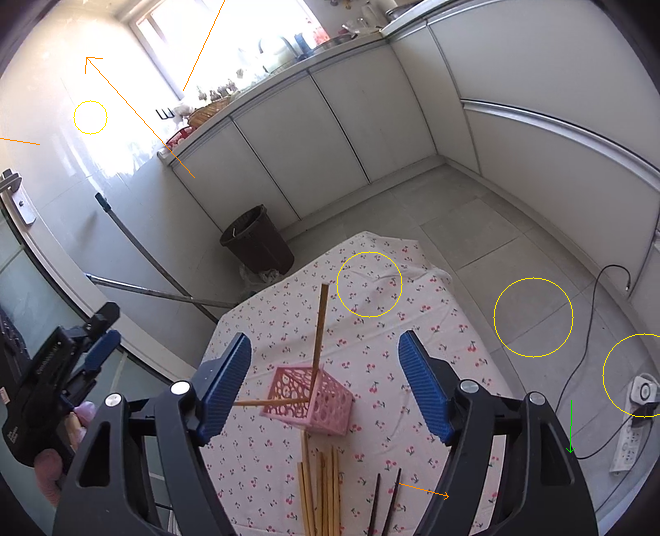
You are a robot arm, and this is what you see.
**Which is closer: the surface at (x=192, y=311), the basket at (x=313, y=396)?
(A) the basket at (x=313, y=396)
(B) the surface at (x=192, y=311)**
(A)

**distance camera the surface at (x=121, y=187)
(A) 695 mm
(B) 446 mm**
(A)

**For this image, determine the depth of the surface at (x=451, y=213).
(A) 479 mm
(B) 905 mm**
(B)

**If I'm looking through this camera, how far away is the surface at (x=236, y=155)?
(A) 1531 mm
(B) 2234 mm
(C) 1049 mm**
(C)

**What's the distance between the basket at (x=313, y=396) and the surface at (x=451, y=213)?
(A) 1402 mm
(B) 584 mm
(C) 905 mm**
(C)

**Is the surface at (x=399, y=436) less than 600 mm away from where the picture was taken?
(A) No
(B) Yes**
(B)

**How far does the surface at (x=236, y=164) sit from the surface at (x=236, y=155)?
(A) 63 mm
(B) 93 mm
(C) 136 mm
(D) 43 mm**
(D)

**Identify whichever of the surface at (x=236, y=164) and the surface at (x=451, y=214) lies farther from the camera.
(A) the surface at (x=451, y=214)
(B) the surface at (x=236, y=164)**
(B)

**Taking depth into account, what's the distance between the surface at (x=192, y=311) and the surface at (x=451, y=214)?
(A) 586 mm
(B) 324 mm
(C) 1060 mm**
(C)

